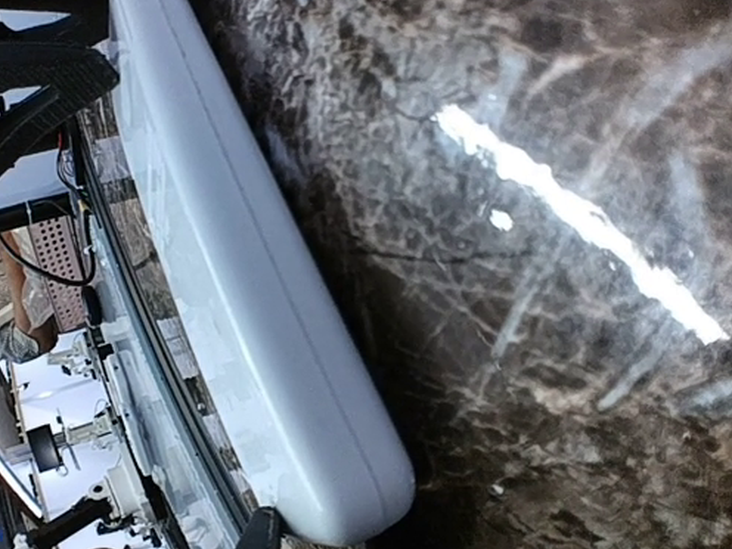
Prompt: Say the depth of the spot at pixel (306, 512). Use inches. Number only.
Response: 2.7

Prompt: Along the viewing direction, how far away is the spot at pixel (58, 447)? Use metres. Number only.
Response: 2.811

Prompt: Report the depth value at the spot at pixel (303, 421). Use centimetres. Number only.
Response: 6.5

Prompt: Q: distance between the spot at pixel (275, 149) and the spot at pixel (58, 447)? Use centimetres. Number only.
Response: 359.6

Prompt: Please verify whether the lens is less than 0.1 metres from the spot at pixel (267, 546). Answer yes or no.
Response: yes

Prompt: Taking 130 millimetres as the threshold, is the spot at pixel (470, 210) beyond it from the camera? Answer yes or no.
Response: no

